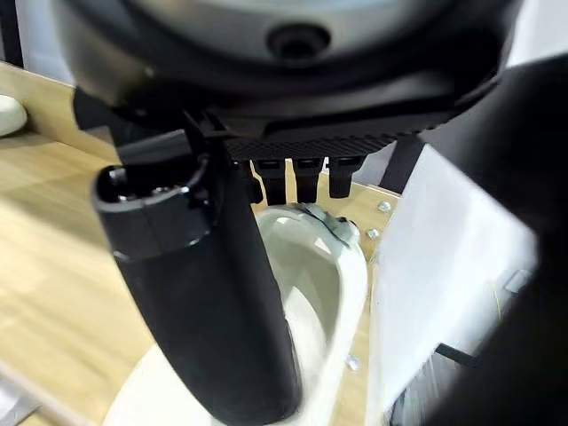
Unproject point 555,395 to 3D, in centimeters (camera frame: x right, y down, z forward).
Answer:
(13.3, 8.4, 12.7)

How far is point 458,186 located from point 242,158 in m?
0.202

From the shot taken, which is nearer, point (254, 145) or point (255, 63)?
point (255, 63)

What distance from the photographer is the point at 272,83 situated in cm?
4.9

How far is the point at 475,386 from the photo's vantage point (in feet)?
0.519

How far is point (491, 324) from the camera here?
0.524 ft

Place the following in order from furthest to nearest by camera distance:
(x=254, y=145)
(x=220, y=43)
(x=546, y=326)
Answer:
(x=546, y=326)
(x=254, y=145)
(x=220, y=43)

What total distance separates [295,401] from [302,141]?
82 mm

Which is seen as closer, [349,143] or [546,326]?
[349,143]

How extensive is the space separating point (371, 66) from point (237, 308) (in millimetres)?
56

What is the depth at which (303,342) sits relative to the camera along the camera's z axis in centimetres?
12.6

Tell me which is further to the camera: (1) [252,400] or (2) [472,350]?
(2) [472,350]

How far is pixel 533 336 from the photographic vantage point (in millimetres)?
138

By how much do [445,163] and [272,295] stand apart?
21.9cm

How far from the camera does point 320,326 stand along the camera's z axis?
0.136 m

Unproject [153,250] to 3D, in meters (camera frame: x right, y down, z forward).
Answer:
(-0.025, 0.006, 0.052)

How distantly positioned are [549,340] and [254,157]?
17.0 cm

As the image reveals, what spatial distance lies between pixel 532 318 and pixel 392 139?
0.147 m

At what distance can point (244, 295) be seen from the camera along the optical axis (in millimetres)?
63

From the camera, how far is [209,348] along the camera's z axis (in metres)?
0.065

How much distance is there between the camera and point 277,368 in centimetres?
7.6

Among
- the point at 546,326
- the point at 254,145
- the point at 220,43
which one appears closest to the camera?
the point at 220,43

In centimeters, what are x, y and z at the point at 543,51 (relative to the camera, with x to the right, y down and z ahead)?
(17.8, -11.5, 17.8)
